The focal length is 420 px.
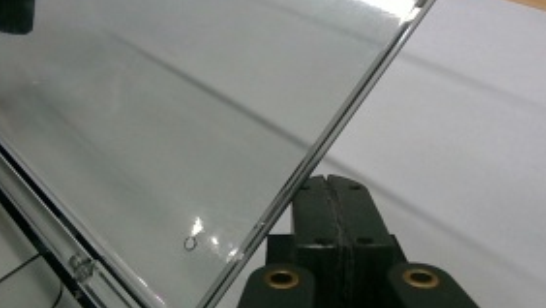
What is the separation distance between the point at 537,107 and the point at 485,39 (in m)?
0.062

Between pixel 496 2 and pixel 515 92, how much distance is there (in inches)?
3.74

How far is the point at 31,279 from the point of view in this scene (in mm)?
144

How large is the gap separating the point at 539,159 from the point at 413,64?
0.081 metres

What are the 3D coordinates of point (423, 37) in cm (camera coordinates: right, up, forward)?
(8.6, 6.6, 24.1)

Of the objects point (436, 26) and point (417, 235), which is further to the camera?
point (436, 26)

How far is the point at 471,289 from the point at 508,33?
6.71 inches

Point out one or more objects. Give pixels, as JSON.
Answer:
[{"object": "lid", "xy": [159, 97]}]

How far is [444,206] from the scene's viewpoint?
153 millimetres

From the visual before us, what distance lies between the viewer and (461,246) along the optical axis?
14.0 centimetres

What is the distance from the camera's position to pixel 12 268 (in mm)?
149

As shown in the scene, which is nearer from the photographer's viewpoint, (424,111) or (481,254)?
(481,254)

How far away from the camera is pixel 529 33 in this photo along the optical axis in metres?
0.236

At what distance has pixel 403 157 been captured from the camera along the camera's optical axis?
173 mm

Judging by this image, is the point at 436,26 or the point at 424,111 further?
the point at 436,26

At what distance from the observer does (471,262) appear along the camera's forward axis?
0.445 feet

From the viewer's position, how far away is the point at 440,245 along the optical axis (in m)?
0.142

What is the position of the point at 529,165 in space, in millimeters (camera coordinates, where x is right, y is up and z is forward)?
(103, -5, 165)
